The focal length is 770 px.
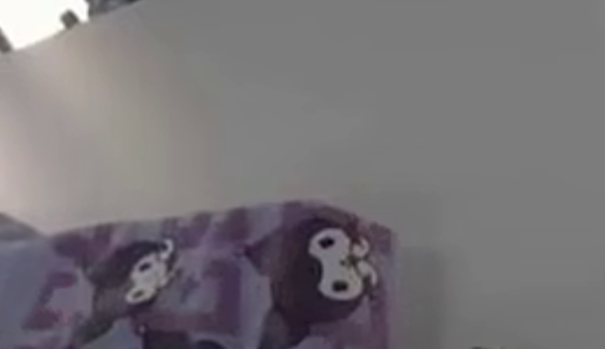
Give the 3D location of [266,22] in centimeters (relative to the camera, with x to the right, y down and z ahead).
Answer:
(-2.1, -8.8, 45.4)

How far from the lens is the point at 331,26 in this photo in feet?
1.358

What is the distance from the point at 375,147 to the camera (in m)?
0.328

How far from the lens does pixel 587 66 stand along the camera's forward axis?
0.302 metres

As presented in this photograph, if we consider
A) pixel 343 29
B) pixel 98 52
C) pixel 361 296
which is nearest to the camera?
pixel 361 296

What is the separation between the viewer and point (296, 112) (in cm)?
37.5

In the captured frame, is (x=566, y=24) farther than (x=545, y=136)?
Yes

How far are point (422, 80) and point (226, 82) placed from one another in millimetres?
127

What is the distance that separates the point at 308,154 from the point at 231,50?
128 mm

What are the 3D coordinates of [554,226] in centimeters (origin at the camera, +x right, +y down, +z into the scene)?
(8.4, 1.8, 25.6)

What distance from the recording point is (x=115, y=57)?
0.524 m

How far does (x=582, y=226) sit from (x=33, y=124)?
0.382m

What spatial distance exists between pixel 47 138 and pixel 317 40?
19.3 centimetres

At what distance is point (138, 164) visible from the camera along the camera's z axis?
415 millimetres

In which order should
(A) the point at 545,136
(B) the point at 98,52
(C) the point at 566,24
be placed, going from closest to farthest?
(A) the point at 545,136 → (C) the point at 566,24 → (B) the point at 98,52

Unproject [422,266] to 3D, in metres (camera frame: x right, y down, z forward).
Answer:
(0.042, 0.033, 0.272)

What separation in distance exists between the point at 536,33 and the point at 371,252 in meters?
0.142

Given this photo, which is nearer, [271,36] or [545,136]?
[545,136]

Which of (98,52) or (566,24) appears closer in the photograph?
(566,24)

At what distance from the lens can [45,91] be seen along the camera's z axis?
0.541m

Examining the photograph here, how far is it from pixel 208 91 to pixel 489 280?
226 millimetres

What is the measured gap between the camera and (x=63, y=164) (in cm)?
45.7

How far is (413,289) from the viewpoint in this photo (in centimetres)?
26.6
